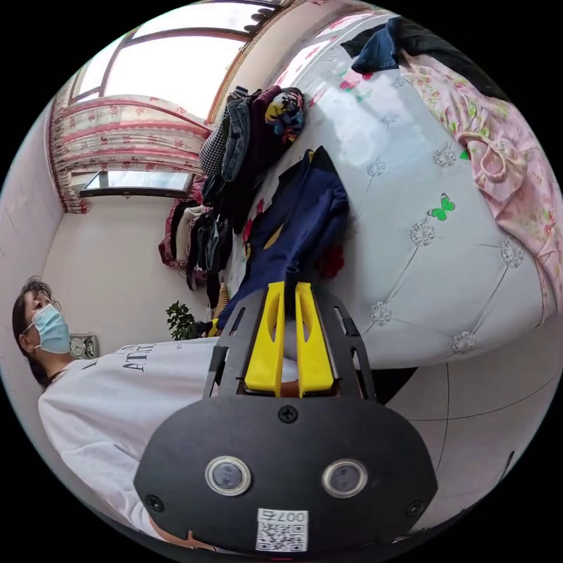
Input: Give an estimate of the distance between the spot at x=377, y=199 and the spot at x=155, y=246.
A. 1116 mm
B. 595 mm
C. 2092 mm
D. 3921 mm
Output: C
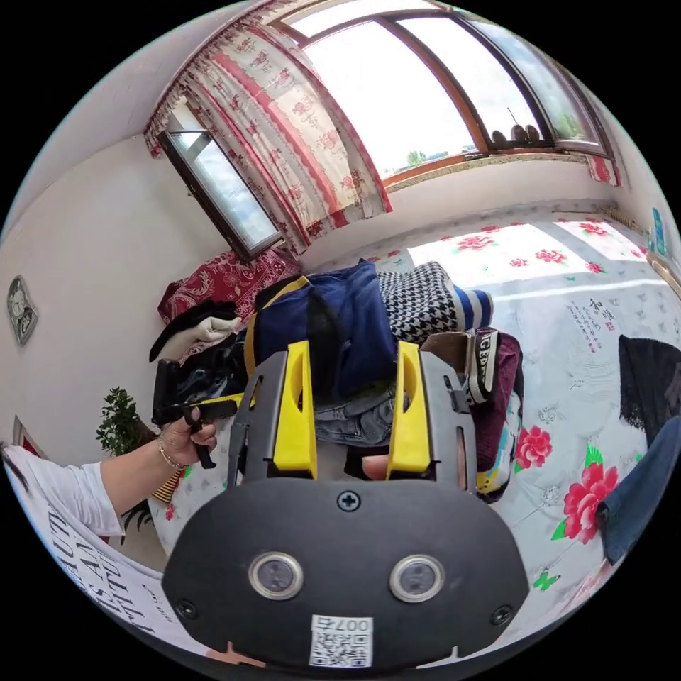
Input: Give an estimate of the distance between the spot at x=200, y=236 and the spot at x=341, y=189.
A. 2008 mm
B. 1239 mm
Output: B
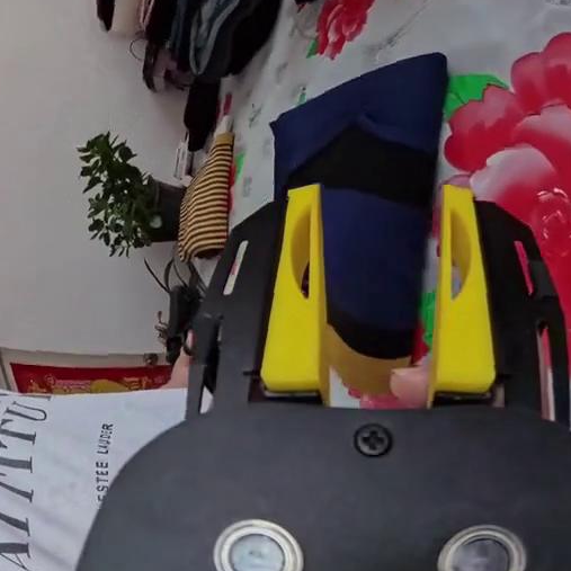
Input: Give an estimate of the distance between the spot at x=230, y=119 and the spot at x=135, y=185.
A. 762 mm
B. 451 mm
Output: B
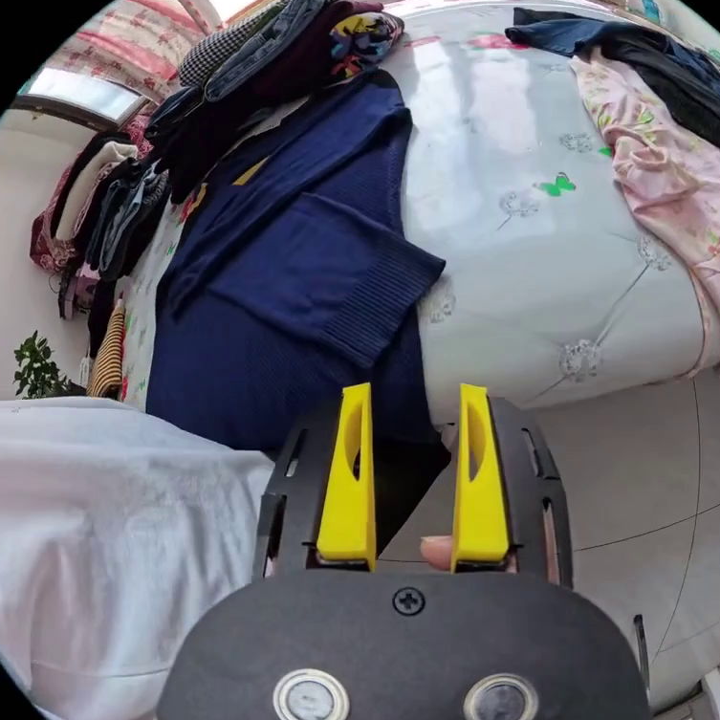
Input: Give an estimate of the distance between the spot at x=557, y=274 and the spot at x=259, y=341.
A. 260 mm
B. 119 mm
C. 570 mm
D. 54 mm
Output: A
